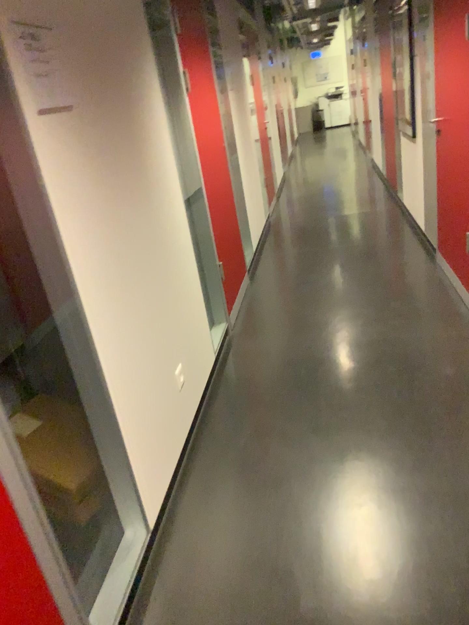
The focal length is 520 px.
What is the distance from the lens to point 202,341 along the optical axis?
2.87 m

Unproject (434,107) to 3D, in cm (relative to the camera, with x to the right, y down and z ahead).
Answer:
(134, -131, 344)

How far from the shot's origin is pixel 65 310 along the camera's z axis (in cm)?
150

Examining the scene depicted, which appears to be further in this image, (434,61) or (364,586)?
(434,61)

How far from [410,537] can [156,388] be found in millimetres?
1046

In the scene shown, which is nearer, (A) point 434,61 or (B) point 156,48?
(B) point 156,48

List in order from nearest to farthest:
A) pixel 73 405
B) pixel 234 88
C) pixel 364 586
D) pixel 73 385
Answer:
pixel 364 586
pixel 73 385
pixel 73 405
pixel 234 88

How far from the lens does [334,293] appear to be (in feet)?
12.4

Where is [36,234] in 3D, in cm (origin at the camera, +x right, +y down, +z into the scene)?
(-54, -19, 142)

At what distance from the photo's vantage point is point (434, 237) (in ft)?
12.8

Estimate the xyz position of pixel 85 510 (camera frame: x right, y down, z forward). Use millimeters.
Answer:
(-580, 802, 2035)

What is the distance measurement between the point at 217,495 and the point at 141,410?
0.50 meters

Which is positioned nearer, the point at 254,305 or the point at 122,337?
the point at 122,337

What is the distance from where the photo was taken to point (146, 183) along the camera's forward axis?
2143mm

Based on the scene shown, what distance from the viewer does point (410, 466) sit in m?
2.03

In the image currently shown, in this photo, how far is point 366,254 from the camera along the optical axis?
4.43 metres

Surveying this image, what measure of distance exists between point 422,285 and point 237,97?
2435 millimetres

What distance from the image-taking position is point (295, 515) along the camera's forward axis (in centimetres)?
190

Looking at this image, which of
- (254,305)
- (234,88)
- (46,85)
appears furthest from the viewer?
(234,88)

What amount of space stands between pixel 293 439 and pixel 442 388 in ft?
2.53

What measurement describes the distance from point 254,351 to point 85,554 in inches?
60.9

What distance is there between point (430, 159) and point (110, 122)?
111 inches

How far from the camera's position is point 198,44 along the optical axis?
136 inches
